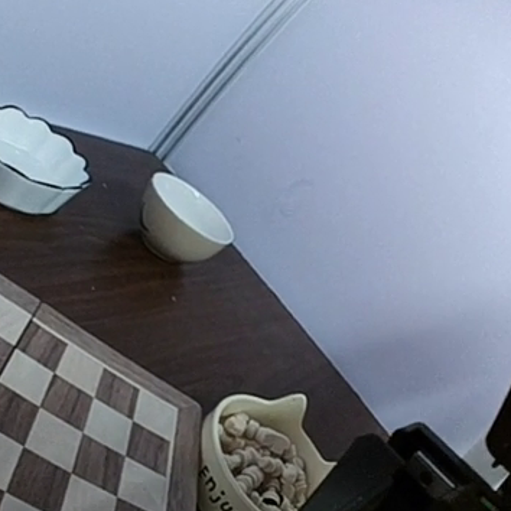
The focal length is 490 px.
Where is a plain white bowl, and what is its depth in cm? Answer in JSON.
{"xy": [186, 228], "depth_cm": 50.0}
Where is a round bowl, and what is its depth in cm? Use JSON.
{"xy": [221, 495], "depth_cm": 30.8}
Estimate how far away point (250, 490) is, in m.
0.328
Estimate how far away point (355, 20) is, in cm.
69.0
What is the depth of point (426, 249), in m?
0.660
